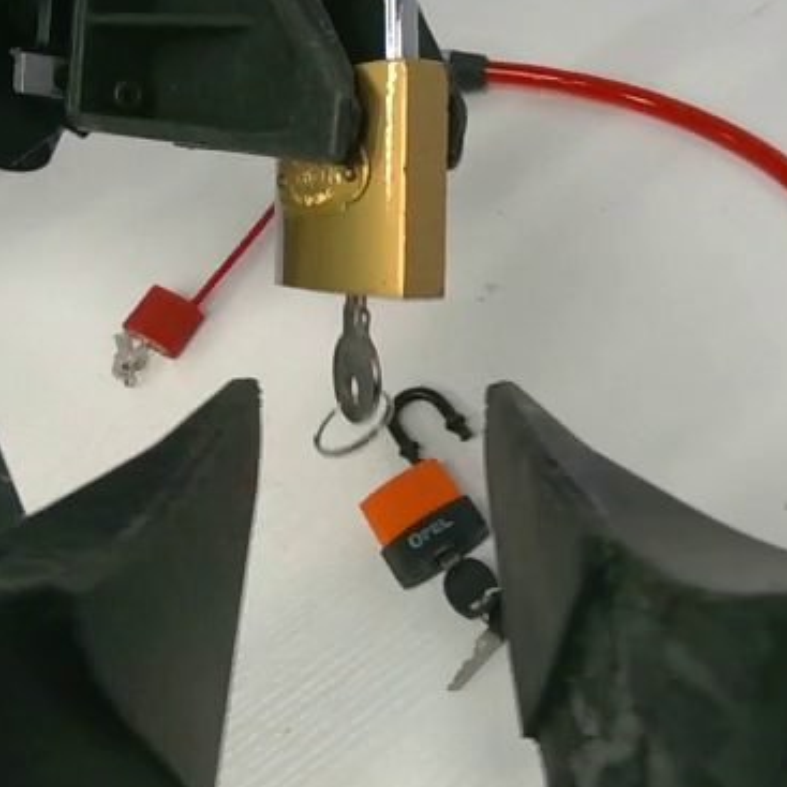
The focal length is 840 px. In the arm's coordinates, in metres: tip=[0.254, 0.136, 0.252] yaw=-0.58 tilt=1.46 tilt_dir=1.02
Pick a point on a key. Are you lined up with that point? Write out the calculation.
Key: at (359, 359)
Spot straight below the gripper: (372, 401)
Gap right in the picture ≈ -0.001 m
Gap up in the picture ≈ 0.007 m
Picture right, in the arm's axes = (cos(yaw), sin(yaw)) = (cos(-0.58), sin(-0.58)) = (0.836, -0.548)
Picture up, in the arm's axes = (-sin(yaw), cos(yaw)) = (0.548, 0.836)
Move = gap right × picture right + gap up × picture up = -0.001 × (0.836, -0.548) + 0.007 × (0.548, 0.836) = (0.003, 0.006) m
New position = tip + move = (0.254, 0.136) + (0.003, 0.006) = (0.257, 0.142) m
Length of the move = √(0.003² + 0.006²) = 0.007 m
Lined up (within 0.02 m)? 0.007 < 0.02, so yes
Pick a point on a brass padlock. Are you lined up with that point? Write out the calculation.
Brass padlock: at (369, 183)
Spot straight below the gripper: (372, 401)
Gap right in the picture ≈ 0.007 m
Gap up in the picture ≈ 0.024 m
Picture right, in the arm's axes = (cos(yaw), sin(yaw)) = (cos(-0.58), sin(-0.58)) = (0.836, -0.548)
Picture up, in the arm's axes = (-sin(yaw), cos(yaw)) = (0.548, 0.836)
Move = gap right × picture right + gap up × picture up = 0.007 × (0.836, -0.548) + 0.024 × (0.548, 0.836) = (0.019, 0.016) m
New position = tip + move = (0.254, 0.136) + (0.019, 0.016) = (0.273, 0.152) m
Length of the move = √(0.019² + 0.016²) = 0.025 m
Lined up (within 0.02 m)? 0.025 ≥ 0.02, so no
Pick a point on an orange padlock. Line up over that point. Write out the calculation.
Orange padlock: at (417, 520)
Spot straight below the gripper: (372, 401)
Gap right in the picture ≈ -0.034 m, ignoring height (the point only appears right of the landing spot because of the viewpoint)
Gap up in the picture ≈ 0.052 m, ignoring height (the point only appears below the landing spot because of the viewpoint)
Picture right, in the arm's axes = (cos(yaw), sin(yaw)) = (cos(-0.58), sin(-0.58)) = (0.836, -0.548)
Picture up, in the arm's axes = (-sin(yaw), cos(yaw)) = (0.548, 0.836)
Move = gap right × picture right + gap up × picture up = -0.034 × (0.836, -0.548) + 0.052 × (0.548, 0.836) = (0.000, 0.062) m
New position = tip + move = (0.254, 0.136) + (0.000, 0.062) = (0.254, 0.198) m
Length of the move = √(0.000² + 0.062²) = 0.062 m
Already lined up (within 0.02 m)? 0.062 ≥ 0.02, so no
